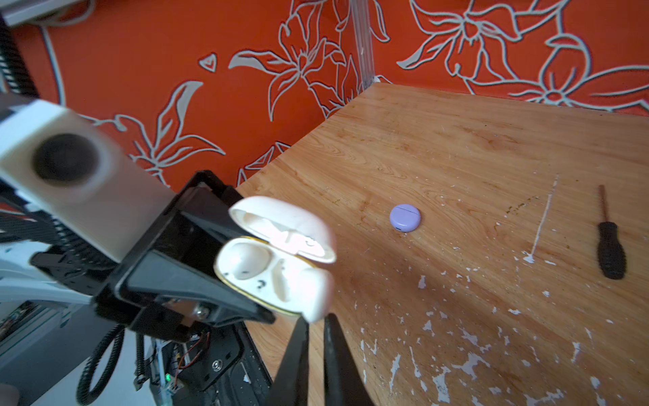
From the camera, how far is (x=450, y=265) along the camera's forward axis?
12.91 inches

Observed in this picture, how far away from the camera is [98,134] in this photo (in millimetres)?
102

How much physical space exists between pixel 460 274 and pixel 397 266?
0.273 ft

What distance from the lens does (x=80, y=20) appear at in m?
0.39

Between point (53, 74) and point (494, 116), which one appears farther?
point (494, 116)

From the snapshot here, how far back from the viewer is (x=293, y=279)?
101 mm

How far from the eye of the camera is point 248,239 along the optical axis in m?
0.11

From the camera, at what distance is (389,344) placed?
0.938 feet

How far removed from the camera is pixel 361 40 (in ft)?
2.48

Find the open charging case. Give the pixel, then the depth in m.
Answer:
(316, 288), 0.094 m

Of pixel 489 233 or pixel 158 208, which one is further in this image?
pixel 489 233

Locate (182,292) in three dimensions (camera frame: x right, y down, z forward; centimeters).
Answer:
(-6.7, 4.5, 11.4)

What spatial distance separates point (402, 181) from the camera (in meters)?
0.46

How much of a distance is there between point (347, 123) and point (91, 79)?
0.57 m

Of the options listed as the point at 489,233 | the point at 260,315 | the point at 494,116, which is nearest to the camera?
the point at 260,315

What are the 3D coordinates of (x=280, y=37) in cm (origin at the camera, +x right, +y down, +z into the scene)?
(-9.7, -39.4, 60.4)

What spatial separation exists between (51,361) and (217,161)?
474mm

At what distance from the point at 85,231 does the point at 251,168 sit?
23.10 inches
